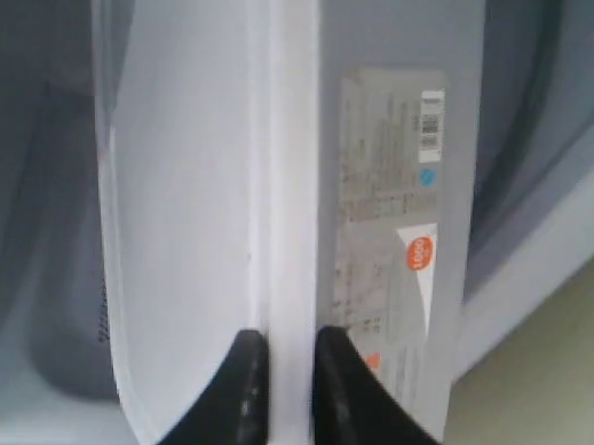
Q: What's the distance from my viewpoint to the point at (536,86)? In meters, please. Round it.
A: About 0.20 meters
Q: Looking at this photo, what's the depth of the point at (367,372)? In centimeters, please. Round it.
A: About 10 centimeters
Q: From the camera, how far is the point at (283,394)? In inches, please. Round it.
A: About 4 inches
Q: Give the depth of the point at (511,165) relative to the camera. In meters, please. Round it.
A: About 0.21 meters
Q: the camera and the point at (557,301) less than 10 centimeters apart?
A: No
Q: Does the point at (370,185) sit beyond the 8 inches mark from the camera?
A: No
